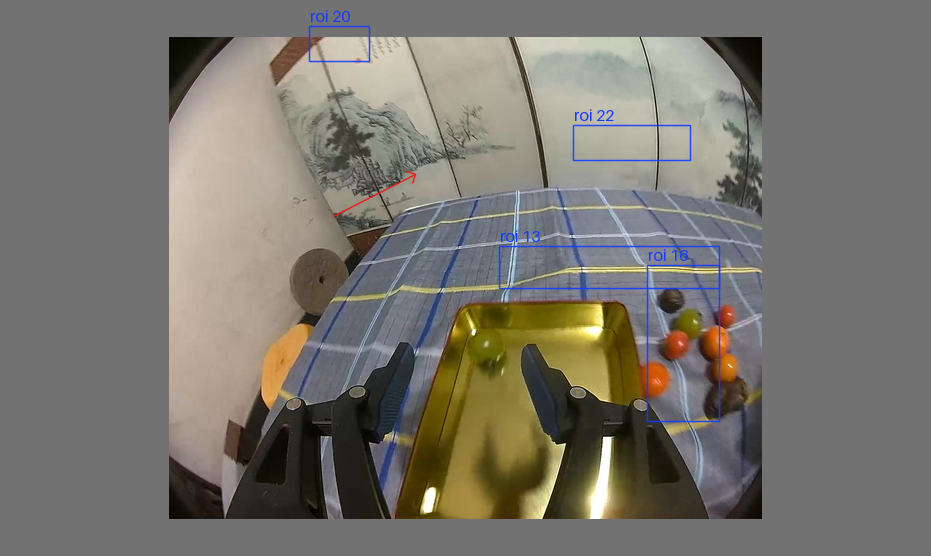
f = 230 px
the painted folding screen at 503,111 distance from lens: 67.0 cm.
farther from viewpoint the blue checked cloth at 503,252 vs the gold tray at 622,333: The blue checked cloth.
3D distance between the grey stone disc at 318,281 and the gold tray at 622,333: 162.3 cm.
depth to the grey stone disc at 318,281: 131.4 cm.
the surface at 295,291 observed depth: 116.5 cm.
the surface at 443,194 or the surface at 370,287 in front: The surface at 370,287.
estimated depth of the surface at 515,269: 33.6 cm.
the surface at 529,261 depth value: 34.1 cm.
